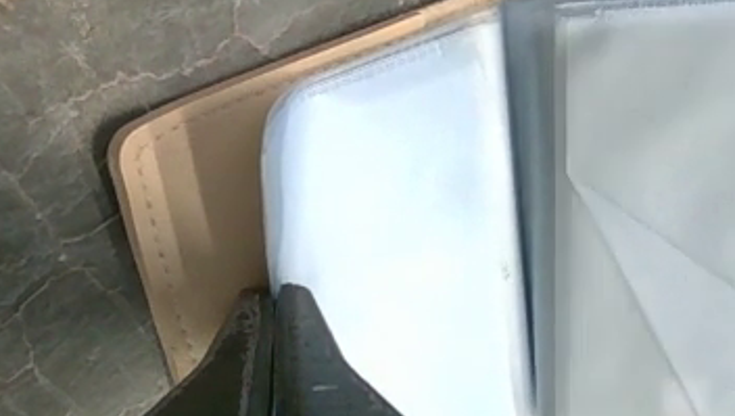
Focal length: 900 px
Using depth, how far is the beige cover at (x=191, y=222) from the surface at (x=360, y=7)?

4.4 cm or so.

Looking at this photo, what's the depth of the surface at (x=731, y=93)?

14.8 cm from the camera.

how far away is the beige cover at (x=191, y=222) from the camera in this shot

Somewhere near 13.8 cm.

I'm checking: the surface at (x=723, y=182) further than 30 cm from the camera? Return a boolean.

false

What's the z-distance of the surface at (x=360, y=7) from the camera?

14.7 cm or so.

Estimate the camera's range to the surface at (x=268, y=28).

The surface at (x=268, y=28) sits about 13.8 cm away.

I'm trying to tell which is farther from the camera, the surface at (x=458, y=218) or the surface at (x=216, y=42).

The surface at (x=458, y=218), by depth.

